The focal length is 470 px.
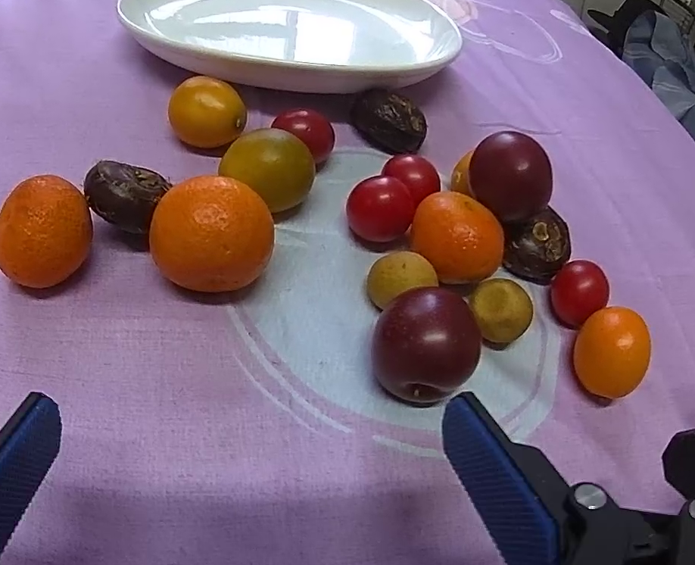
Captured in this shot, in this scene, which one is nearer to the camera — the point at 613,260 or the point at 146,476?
the point at 146,476

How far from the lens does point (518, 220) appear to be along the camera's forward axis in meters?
0.201

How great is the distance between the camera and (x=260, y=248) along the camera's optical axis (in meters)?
0.159

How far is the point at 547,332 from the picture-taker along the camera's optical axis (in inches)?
8.02

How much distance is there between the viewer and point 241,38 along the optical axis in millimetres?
297

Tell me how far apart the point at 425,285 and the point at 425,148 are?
13.4cm

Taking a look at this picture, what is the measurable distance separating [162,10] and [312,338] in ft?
0.963

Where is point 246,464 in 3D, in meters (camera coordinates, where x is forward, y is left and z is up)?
(0.138, 0.030, -0.058)

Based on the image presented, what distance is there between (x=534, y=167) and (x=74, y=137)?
228 mm

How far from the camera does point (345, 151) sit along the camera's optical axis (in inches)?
9.71

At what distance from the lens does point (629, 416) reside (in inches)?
7.29

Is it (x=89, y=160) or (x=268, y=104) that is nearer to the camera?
(x=89, y=160)

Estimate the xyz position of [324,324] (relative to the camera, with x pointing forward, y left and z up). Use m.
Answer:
(0.177, 0.009, -0.016)

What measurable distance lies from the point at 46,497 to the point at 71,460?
16 millimetres

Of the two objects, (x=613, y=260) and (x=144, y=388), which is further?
(x=613, y=260)

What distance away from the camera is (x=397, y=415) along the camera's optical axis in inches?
6.34

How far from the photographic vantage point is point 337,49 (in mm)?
308
